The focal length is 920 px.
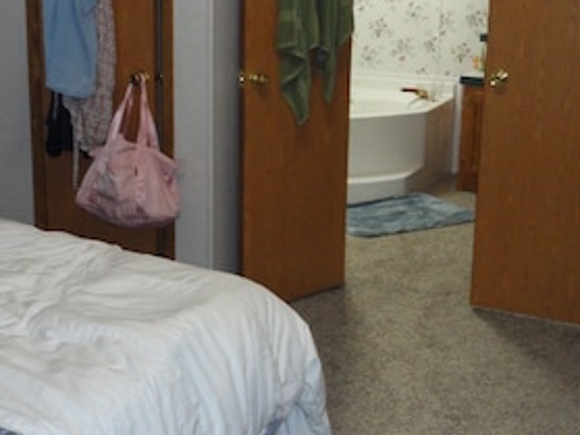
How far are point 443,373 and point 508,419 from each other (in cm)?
36

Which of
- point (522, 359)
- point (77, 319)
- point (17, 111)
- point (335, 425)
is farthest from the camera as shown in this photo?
point (17, 111)

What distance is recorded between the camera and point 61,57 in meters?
3.68

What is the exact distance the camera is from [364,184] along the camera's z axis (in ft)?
18.2

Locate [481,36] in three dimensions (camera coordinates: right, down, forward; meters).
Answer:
(1.23, -1.17, 5.90)

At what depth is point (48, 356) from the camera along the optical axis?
1824 mm

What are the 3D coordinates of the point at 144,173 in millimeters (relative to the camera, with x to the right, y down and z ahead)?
(-561, -170, 3508)

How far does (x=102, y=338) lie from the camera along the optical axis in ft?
6.26

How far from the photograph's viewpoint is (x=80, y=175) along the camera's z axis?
4024 millimetres

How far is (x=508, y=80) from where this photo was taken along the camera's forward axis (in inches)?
146

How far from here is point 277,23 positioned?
12.0 feet

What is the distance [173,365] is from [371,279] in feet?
8.22

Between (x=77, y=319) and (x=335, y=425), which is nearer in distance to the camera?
(x=77, y=319)

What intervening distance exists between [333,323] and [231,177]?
0.73 metres

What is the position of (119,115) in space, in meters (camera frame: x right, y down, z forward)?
(-0.67, -0.40, 3.54)

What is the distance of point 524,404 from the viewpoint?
3167mm

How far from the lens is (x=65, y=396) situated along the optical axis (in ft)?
5.49

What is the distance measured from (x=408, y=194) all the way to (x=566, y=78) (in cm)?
219

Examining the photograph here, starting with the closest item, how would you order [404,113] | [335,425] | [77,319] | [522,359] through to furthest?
1. [77,319]
2. [335,425]
3. [522,359]
4. [404,113]

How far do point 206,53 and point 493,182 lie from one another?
1.31 metres

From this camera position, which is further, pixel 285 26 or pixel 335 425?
pixel 285 26

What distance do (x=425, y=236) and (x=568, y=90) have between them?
4.88ft

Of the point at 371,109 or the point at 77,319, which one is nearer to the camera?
the point at 77,319
